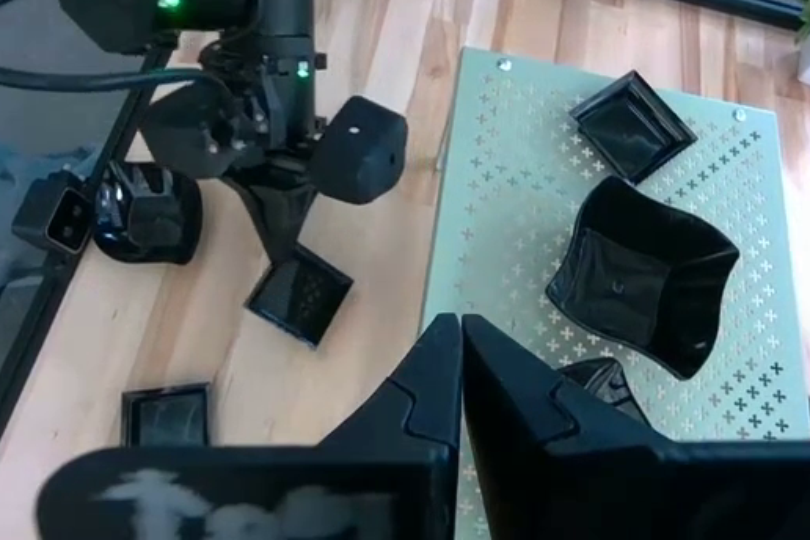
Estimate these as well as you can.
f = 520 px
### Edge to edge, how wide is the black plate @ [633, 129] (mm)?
53 mm

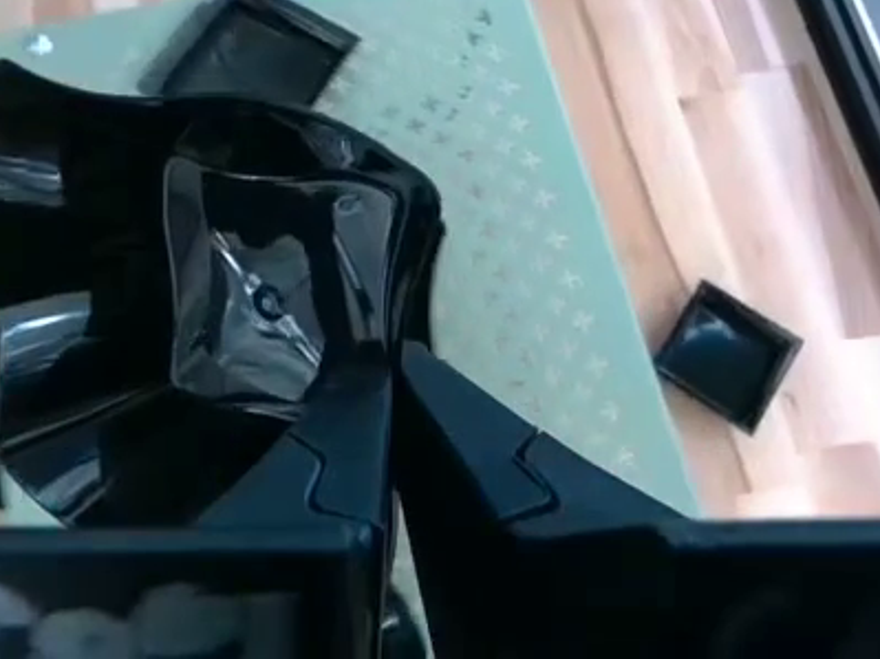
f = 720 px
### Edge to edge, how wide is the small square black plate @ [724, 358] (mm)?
62 mm

